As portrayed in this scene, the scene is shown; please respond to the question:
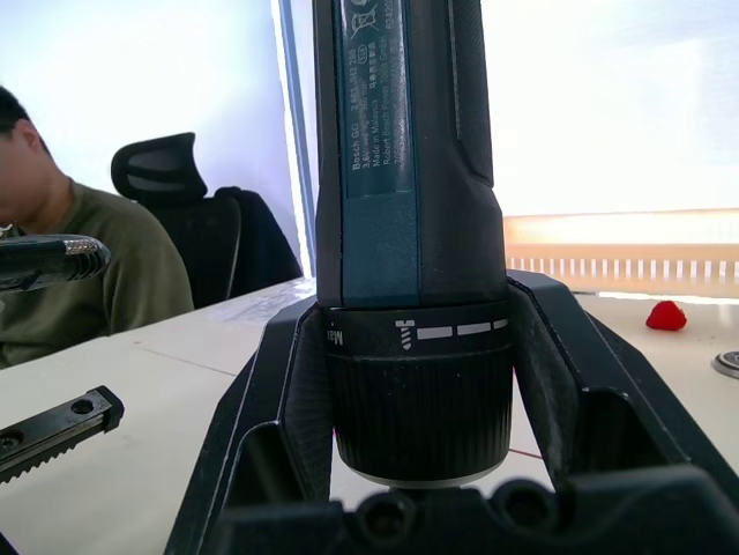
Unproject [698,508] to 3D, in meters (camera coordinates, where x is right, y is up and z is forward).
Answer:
(0.034, -0.025, 0.047)

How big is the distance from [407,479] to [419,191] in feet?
0.177

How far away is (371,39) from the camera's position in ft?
0.264

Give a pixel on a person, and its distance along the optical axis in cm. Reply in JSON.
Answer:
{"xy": [144, 278], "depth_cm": 87.4}

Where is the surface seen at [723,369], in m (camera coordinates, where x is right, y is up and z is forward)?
(0.271, -0.072, 0.339)

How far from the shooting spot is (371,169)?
3.23 inches

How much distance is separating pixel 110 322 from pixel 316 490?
2.984 feet

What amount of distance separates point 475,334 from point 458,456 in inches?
0.91

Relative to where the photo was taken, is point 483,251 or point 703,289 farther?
point 703,289

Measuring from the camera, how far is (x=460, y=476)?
8.4 centimetres

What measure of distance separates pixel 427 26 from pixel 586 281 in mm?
527

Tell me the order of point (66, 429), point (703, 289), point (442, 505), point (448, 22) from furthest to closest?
point (703, 289), point (66, 429), point (448, 22), point (442, 505)

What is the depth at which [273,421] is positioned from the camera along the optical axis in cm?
6.1

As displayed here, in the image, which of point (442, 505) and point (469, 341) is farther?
point (469, 341)

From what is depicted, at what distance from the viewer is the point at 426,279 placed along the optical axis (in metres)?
0.079

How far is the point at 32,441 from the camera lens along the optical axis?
0.469ft

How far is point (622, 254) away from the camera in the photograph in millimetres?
520

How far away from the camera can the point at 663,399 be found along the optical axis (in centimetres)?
6.2
